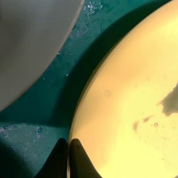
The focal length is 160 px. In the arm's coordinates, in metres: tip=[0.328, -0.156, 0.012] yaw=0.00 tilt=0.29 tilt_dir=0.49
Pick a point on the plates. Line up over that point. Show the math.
Plates: pixel (107, 104)
Where the gripper would land: (61, 131)
Offset right in the image ~ 0.031 m
Offset up in the image ~ 0.019 m
Image right, in the arm's axes = (cos(yaw), sin(yaw)) = (cos(0.00), sin(0.00)) = (1.000, 0.000)
Image up, in the arm's axes = (-sin(yaw), cos(yaw)) = (0.000, 1.000)
Move = offset right * image right + offset up * image up = 0.031 * (1.000, 0.000) + 0.019 * (0.000, 1.000) = (0.031, 0.019) m
Target = tip + move = (0.328, -0.156) + (0.031, 0.019) = (0.359, -0.137) m
Distance to move = sqrt(0.031**2 + 0.019**2) = 0.036 m
Lined up already (within 0.02 m)? 0.036 >= 0.02, so no
